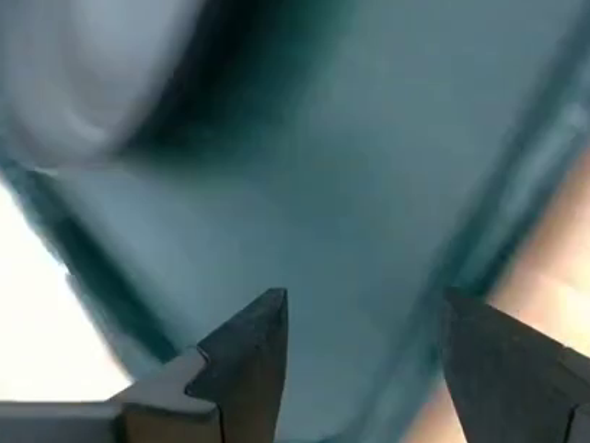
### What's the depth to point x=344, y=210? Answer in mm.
168

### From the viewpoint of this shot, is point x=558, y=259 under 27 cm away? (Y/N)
Y

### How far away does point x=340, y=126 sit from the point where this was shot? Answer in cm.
17.0

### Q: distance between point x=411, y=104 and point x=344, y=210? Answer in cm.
4.3

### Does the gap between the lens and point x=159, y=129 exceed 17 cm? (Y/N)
Y

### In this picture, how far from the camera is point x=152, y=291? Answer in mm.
244

